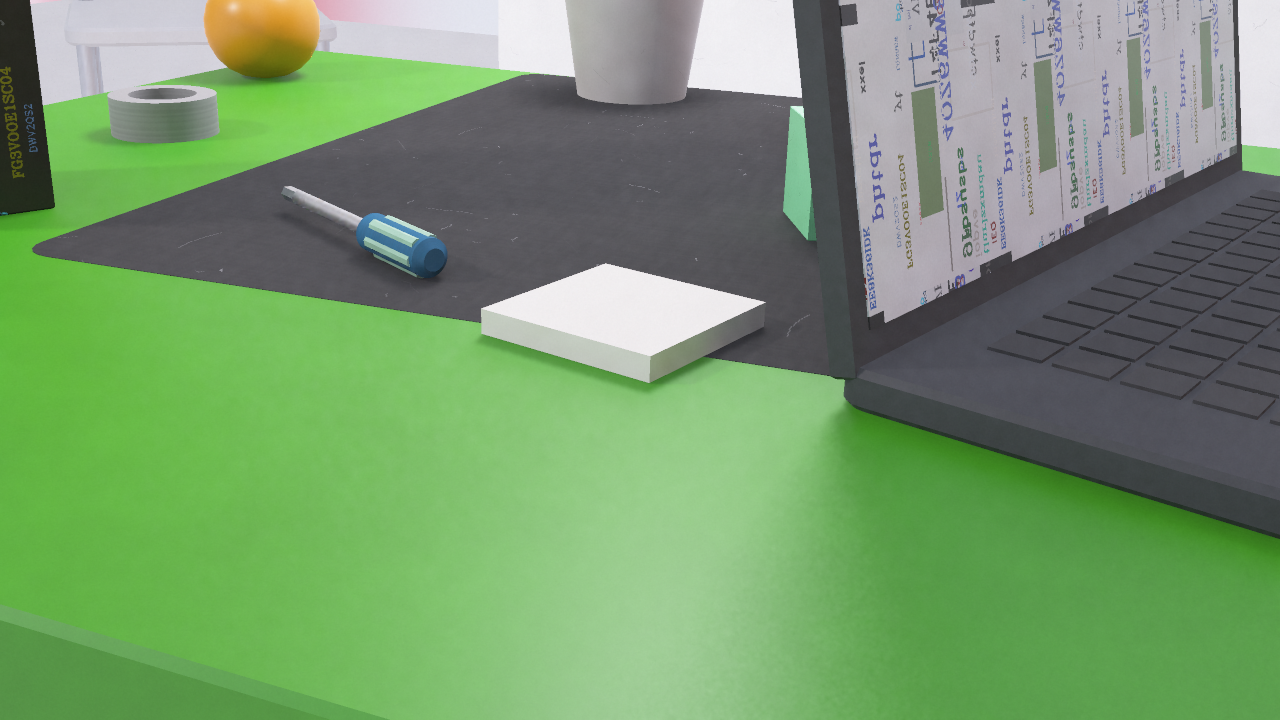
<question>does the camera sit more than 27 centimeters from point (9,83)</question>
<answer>yes</answer>
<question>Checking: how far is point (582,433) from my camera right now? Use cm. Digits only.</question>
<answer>35.3</answer>
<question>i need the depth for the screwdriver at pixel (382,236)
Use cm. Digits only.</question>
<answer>47.7</answer>
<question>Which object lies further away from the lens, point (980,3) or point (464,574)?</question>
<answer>point (980,3)</answer>
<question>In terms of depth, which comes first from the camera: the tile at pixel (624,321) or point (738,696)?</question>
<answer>point (738,696)</answer>
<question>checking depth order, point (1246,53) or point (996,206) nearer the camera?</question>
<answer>point (996,206)</answer>
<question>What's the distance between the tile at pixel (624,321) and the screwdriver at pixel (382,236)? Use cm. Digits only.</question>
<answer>11.2</answer>
